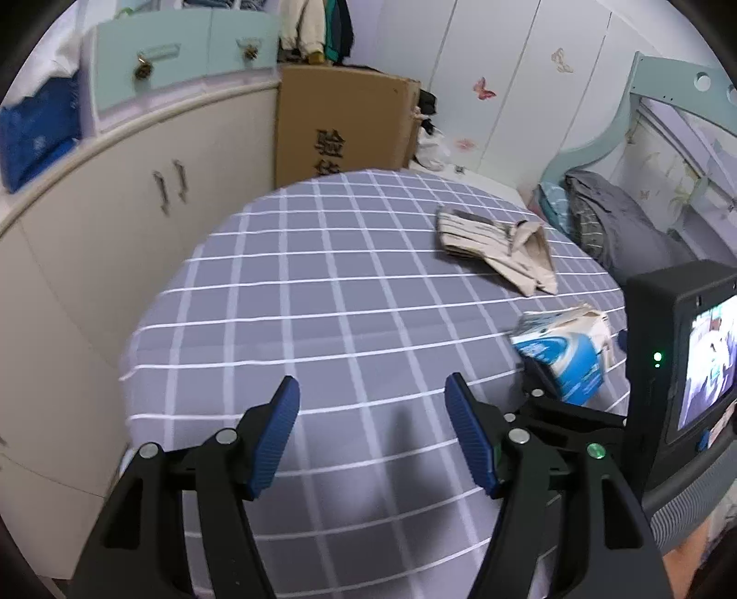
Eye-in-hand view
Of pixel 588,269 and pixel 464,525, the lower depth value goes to pixel 464,525.
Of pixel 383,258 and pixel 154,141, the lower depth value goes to pixel 383,258.
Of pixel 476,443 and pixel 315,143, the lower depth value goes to pixel 476,443.
